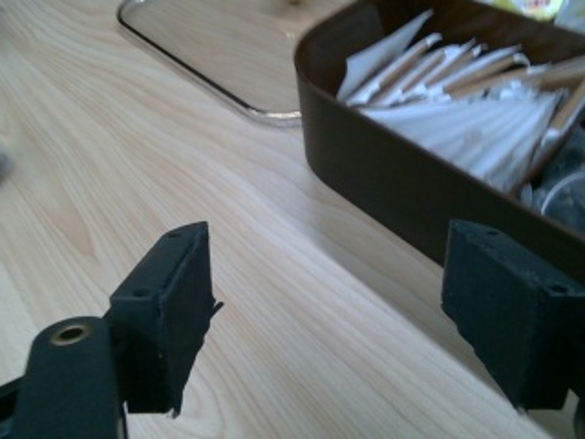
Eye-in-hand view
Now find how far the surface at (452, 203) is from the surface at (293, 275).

Estimated: 8.0 cm.

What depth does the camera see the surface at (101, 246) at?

It's 21.4 cm away.

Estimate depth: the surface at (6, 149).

It's about 27.0 cm away.

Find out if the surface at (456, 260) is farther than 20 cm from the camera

no

